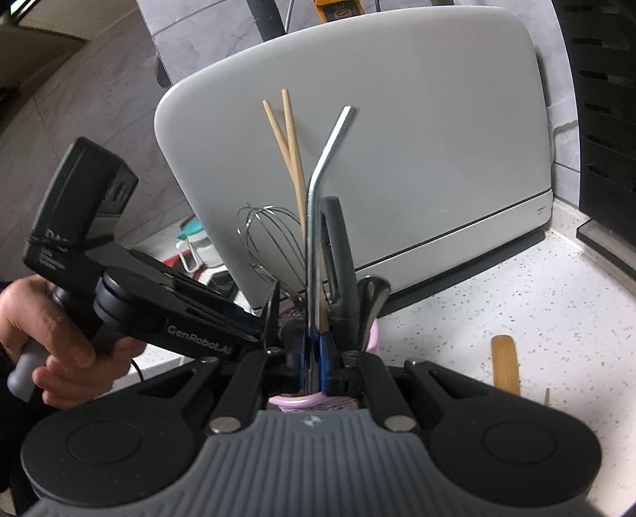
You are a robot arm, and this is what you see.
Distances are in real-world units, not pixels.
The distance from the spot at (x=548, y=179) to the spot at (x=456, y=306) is 18cm.
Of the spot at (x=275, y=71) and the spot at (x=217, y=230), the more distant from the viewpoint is the spot at (x=217, y=230).
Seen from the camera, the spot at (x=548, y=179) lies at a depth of 24cm.
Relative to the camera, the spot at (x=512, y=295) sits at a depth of 24cm.
